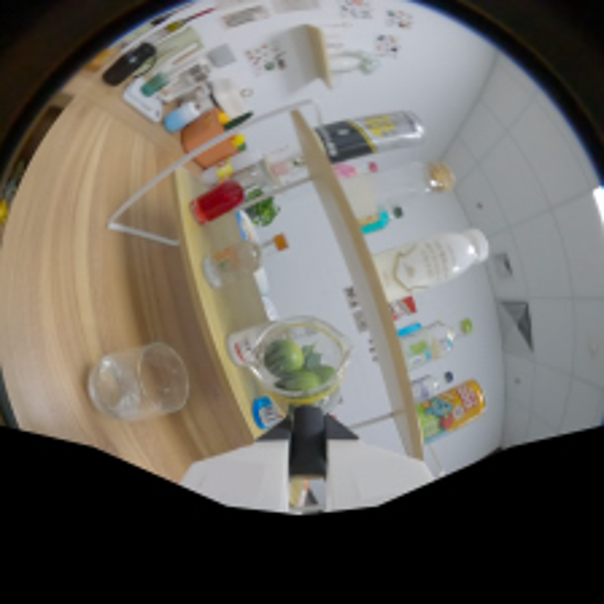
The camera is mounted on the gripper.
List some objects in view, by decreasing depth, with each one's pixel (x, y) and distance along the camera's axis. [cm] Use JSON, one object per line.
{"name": "clear glass bottle", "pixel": [427, 386], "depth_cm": 30.4}
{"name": "wooden shelf", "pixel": [219, 314], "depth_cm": 25.4}
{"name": "red bottle", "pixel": [227, 195], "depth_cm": 24.5}
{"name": "glass bottle cork stopper", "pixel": [279, 241], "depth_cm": 24.5}
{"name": "clear glass bottle", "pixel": [238, 260], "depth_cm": 23.8}
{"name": "clear glass bottle", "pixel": [435, 341], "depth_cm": 21.2}
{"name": "clear glass bottle", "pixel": [411, 179], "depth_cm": 21.0}
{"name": "white bottle", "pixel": [411, 268], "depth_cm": 20.7}
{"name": "glass bottle cork stopper", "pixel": [440, 176], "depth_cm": 20.7}
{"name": "wooden shelf", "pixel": [333, 195], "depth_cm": 20.4}
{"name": "yellow beverage can", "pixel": [459, 405], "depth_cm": 20.4}
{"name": "clear glass cup", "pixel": [136, 384], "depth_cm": 14.0}

